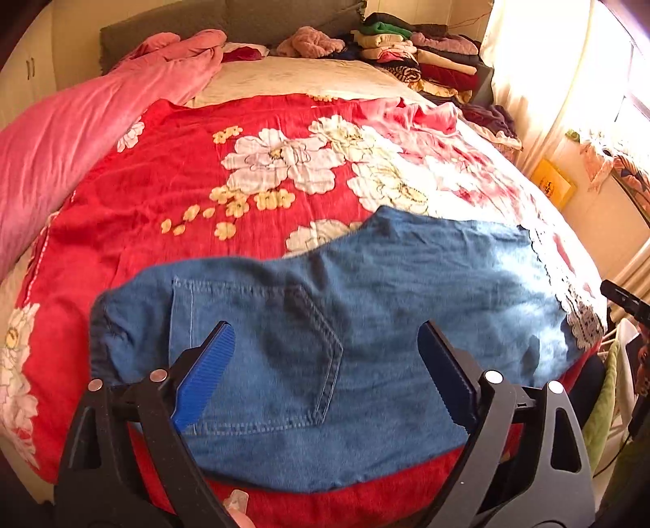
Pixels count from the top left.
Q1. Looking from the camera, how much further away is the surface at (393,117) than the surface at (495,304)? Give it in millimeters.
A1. 267 millimetres

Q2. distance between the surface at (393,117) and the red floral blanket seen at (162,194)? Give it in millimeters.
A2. 469 millimetres

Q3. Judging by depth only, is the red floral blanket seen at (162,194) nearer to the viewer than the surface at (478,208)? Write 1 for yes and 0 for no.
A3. 1

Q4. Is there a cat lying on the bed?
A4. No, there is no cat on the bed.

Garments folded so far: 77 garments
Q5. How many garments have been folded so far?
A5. 77 garments

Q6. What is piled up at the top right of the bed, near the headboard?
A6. A stack of folded clothes

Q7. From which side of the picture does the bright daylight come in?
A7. The bright daylight comes in from the right side.

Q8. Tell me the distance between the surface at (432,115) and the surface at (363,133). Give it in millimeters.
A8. 222 millimetres

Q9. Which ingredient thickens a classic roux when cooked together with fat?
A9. Flour

